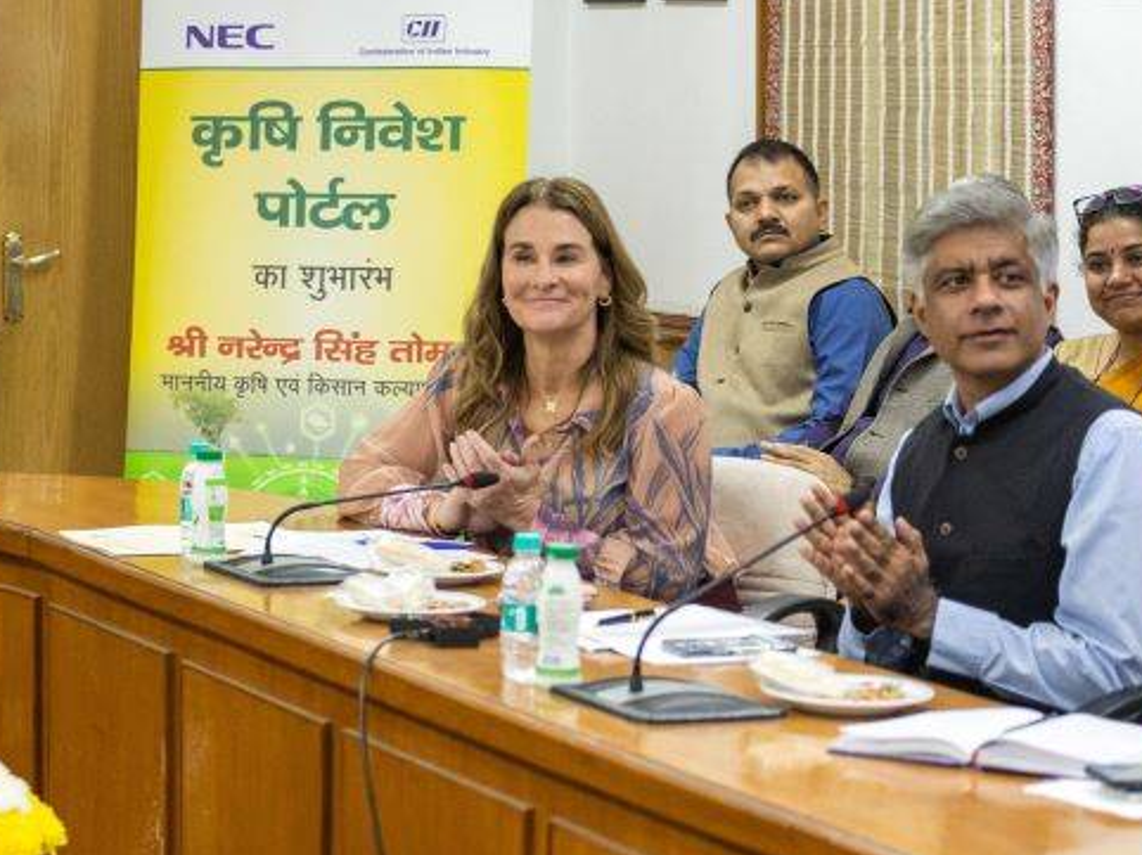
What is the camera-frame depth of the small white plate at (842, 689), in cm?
333.2
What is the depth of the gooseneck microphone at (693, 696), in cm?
334.2
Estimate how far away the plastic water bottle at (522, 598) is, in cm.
359.2
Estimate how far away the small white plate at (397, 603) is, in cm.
393.9
